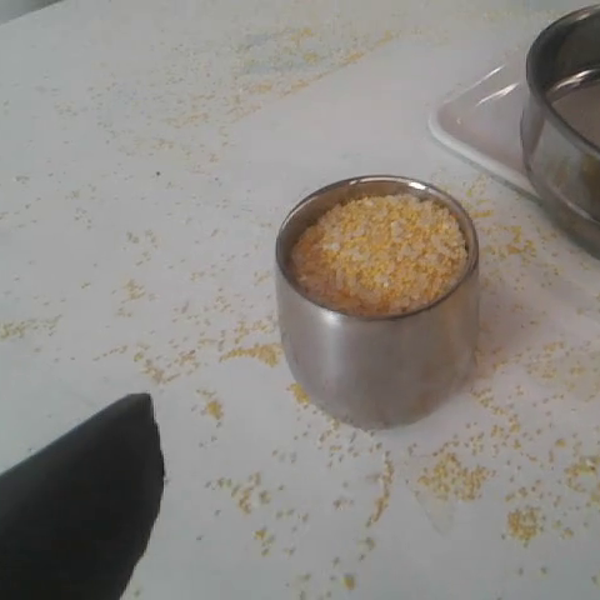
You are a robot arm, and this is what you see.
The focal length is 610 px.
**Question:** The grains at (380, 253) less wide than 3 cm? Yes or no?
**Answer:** no

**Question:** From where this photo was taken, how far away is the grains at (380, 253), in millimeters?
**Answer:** Around 205 mm.

